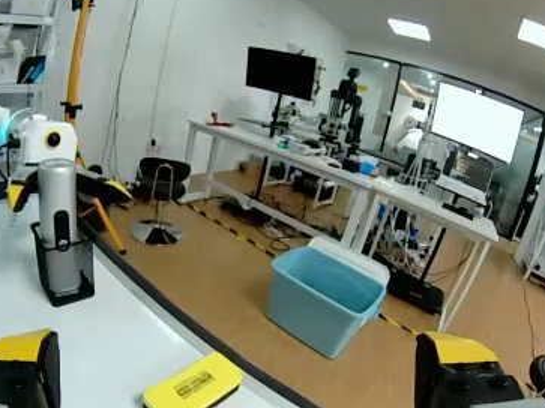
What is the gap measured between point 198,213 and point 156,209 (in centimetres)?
43.3

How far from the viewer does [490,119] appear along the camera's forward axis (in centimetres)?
159.9

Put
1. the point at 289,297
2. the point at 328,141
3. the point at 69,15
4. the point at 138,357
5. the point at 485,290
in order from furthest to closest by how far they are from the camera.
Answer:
the point at 328,141
the point at 485,290
the point at 69,15
the point at 289,297
the point at 138,357

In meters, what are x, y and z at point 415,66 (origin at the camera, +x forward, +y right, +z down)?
(4.929, 2.634, -2.437)

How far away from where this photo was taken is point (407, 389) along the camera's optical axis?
126.2 centimetres

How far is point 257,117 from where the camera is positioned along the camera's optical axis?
408.8 cm

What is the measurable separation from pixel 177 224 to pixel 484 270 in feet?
10.25

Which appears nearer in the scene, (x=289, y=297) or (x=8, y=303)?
(x=8, y=303)

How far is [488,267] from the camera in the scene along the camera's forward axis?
2917mm

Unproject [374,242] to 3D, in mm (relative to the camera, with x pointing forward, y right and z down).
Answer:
(2496, 841, 311)

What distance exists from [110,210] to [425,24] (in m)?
4.46

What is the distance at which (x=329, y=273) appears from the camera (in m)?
1.69

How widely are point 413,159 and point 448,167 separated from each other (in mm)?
873

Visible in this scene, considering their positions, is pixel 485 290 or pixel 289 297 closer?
pixel 289 297

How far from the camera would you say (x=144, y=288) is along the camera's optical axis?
0.45 meters

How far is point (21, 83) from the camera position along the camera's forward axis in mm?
1338

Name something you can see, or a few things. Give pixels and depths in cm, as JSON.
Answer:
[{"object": "eraser", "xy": [194, 387], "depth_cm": 27.9}, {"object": "holder", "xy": [65, 269], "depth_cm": 34.1}]

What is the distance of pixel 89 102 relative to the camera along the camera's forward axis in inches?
86.79
